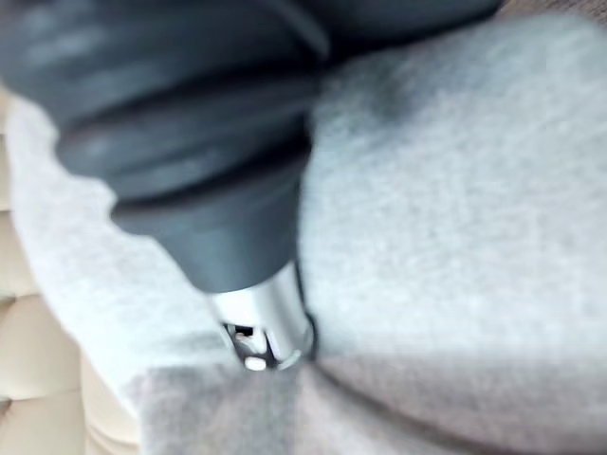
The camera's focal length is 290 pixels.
From this vantage point, how far off is the cushion at pixel [454, 237], in centimeters? Return JSON.
=> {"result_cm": 6.3}
More than 3.9 centimeters between the camera and the point at [260, 122]? Return JSON.
=> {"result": true}
how far is it the cushion at pixel [454, 237] to the point at [260, 122]
In centimeters, please. Return JSON.
=> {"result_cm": 4.9}
In this picture, how far from the camera is the point at [483, 232], in centimeters? Return JSON.
=> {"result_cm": 6.1}
How far is the point at [416, 427] located from the point at [426, 161], in centimeters? Return JSON.
=> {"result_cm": 6.2}
Give the depth of the point at [181, 256] relative to the camera. In centimeters, please. Return JSON.
=> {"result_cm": 6.4}
Camera distance of the point at [240, 31], in centimeters? Return JSON.
=> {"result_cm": 4.8}
